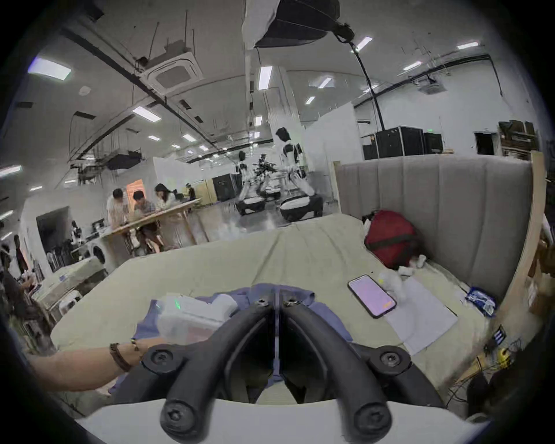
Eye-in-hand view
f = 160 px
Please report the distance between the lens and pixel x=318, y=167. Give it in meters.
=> 3.56 m.
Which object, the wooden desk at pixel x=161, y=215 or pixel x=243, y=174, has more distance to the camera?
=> Pixel x=243, y=174.
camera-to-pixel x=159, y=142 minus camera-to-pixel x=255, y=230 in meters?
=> 3.19 m.
